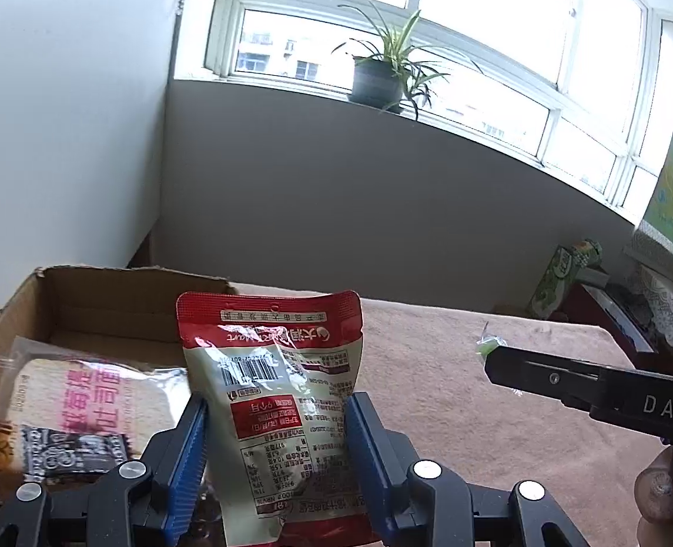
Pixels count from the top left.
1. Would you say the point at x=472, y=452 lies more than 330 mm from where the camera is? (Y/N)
N
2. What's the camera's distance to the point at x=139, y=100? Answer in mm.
480 mm
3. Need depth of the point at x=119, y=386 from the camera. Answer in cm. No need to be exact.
15 cm
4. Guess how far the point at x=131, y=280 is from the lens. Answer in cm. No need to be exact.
24 cm
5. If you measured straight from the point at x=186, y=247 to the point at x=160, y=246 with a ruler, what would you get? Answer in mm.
65 mm
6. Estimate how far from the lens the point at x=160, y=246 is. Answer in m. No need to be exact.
0.79 m
